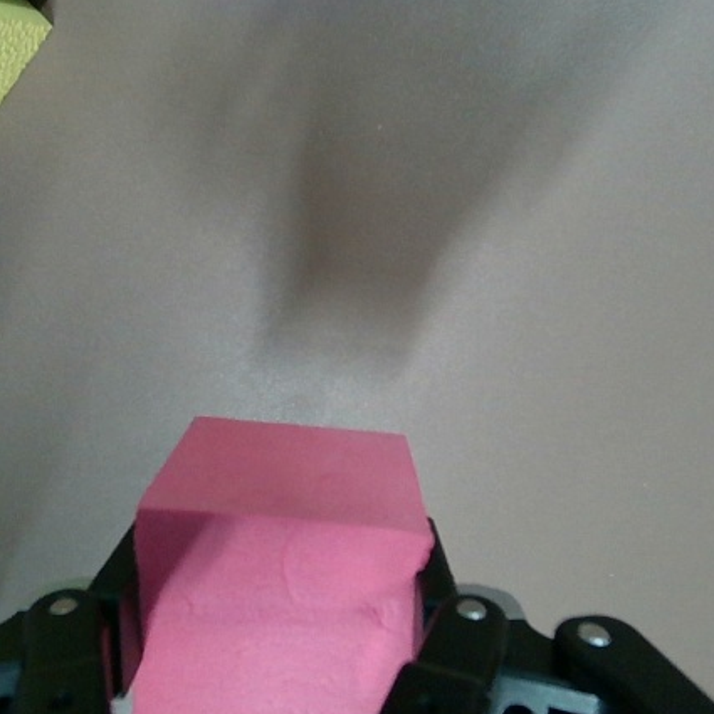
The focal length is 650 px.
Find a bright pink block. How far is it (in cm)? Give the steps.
Pixel: (281, 535)
Edge pixels: (140, 568), (420, 568)
Span in the image = 420 - 140 = 280 px
True span ~ 5.6 cm
Distance = focal length * true span / span in the image = 650 * 5.6 / 280 = 13.0 cm
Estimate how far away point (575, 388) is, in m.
0.267
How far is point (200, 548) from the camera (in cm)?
12.9
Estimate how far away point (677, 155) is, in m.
0.232
